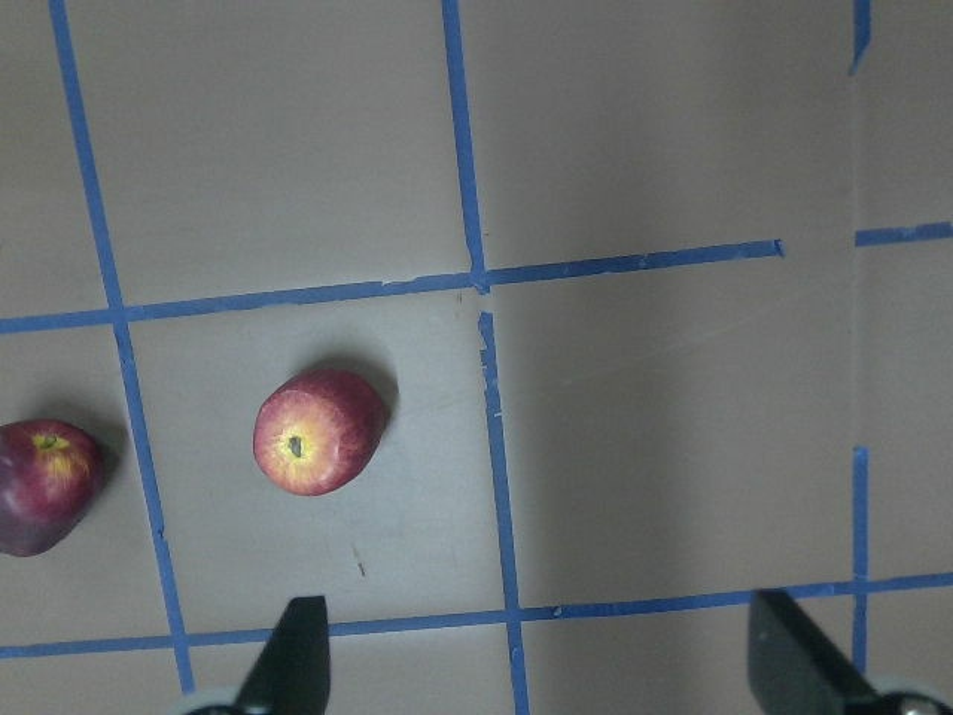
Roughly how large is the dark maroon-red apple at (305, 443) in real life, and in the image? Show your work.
Physical span ≈ 8.3 cm
Edge pixels: (270, 479), (367, 382)
Apparent span = √((367 - 270)² + (479 - 382)²) = 137 px
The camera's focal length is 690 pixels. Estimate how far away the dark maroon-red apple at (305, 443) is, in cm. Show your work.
Distance from the camera = focal length · physical span / apparent span = 690 · 8.3 / 137 = 41.8 cm
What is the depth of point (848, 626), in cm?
48.2
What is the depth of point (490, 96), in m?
0.42
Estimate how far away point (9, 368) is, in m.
0.47
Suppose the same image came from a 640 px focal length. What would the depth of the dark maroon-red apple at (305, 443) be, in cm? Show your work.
Distance from the camera = focal length · physical span / apparent span = 640 · 8.3 / 137 = 38.8 cm
